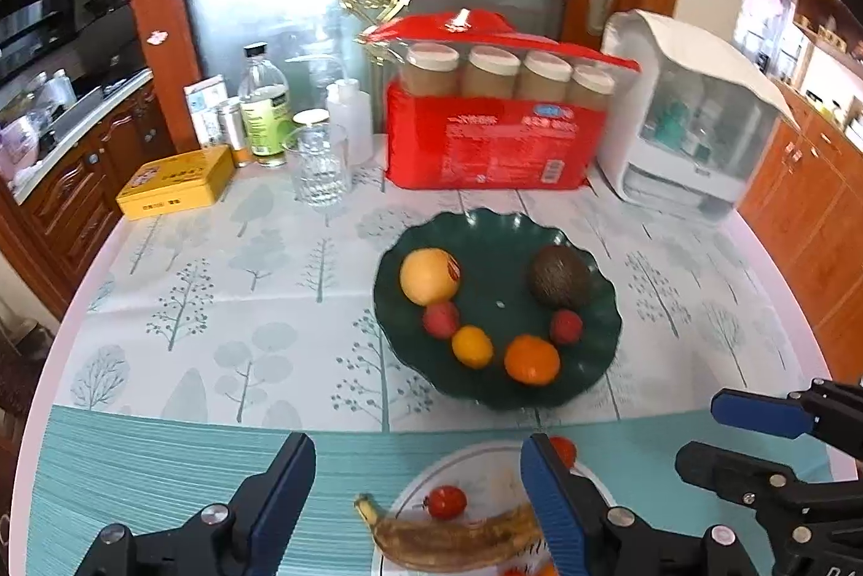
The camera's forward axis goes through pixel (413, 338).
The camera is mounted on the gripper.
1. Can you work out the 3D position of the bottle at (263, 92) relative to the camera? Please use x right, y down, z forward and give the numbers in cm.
[-21.3, -35.7, 42.0]
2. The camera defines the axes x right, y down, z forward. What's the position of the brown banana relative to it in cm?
[1.8, 13.3, 22.1]
